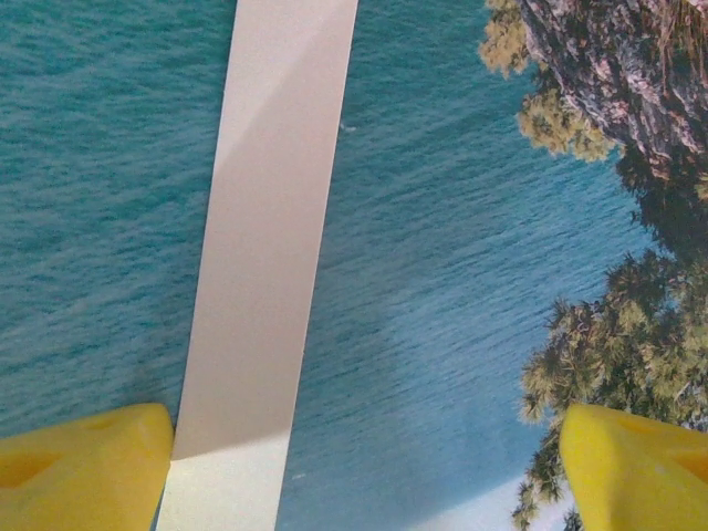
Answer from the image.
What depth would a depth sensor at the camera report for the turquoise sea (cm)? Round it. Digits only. 13
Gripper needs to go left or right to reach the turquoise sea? right
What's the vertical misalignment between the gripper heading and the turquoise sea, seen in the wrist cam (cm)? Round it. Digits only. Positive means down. -3
